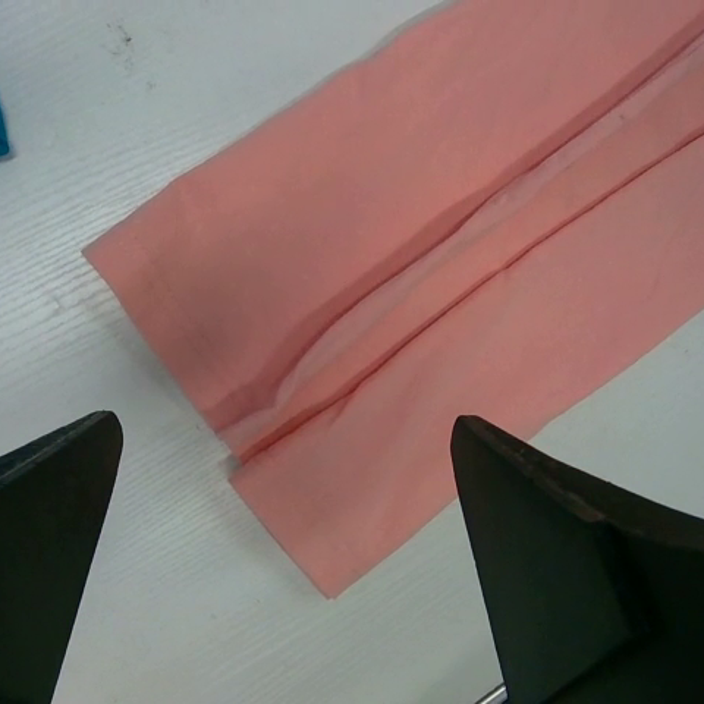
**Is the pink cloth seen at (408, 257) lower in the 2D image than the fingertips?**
No.

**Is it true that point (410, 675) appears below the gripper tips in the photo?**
Yes.

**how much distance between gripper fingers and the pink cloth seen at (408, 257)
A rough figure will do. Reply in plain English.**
That's about 18 centimetres.

